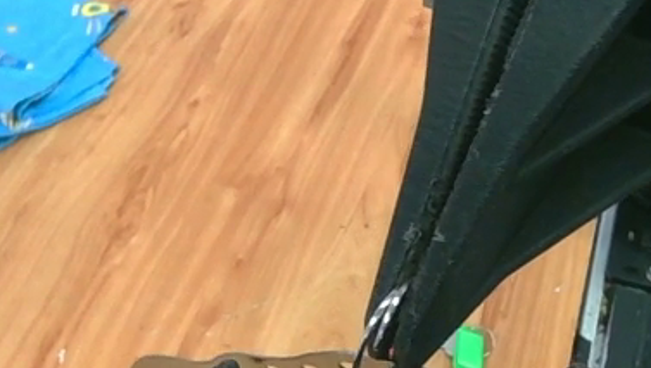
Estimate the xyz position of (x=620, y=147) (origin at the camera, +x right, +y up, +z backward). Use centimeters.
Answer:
(6.1, 0.8, -15.0)

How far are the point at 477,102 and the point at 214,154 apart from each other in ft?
1.82

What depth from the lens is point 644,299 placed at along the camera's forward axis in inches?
20.92

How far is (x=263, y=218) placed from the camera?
61.2cm

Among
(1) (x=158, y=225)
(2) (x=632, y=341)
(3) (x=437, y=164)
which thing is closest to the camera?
(3) (x=437, y=164)

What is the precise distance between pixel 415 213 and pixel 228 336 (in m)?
0.45

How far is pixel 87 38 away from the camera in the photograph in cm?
75.2

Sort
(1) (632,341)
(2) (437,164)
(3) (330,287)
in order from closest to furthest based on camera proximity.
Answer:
(2) (437,164) < (1) (632,341) < (3) (330,287)

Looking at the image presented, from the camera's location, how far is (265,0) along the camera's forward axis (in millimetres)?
785

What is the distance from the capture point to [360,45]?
73.5cm

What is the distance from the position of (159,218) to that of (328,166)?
0.14m

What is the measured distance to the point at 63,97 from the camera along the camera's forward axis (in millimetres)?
707

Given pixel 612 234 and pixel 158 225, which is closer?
pixel 612 234

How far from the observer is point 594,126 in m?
0.13

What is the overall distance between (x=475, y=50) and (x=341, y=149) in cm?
53.6

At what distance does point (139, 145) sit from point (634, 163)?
0.57 m

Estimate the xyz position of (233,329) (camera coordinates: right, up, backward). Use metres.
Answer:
(-0.066, -0.107, -0.550)

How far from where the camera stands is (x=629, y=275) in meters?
0.54

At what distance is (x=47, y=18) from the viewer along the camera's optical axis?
30.33 inches

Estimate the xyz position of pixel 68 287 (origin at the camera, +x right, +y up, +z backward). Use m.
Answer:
(-0.195, -0.081, -0.587)

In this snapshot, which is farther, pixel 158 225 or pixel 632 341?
pixel 158 225

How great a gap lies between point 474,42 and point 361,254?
472 millimetres
